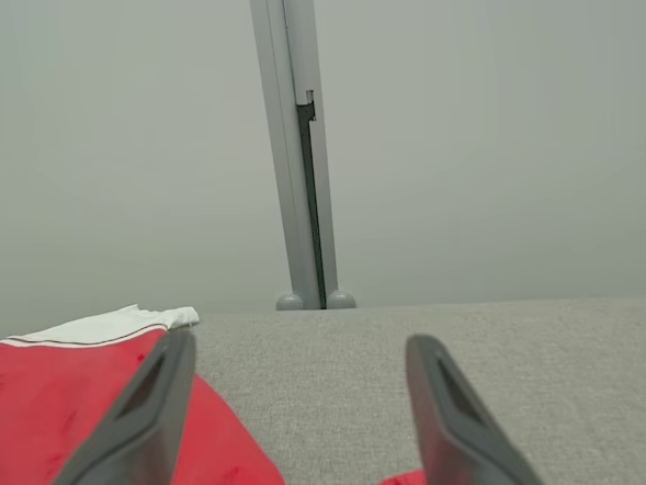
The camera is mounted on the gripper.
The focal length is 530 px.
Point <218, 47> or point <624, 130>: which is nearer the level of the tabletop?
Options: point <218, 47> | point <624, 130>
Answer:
point <624, 130>
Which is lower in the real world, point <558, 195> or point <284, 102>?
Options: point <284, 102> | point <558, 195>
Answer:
point <558, 195>
